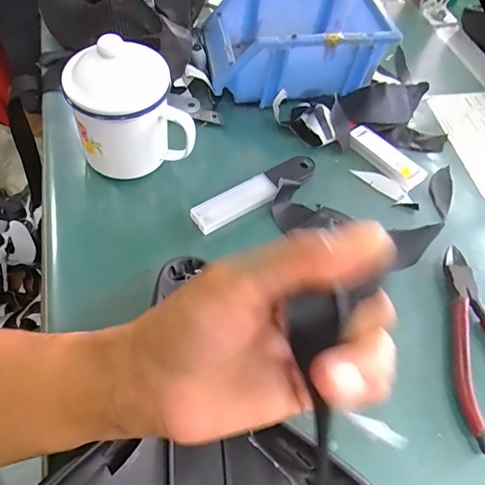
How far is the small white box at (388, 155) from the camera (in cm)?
39.9
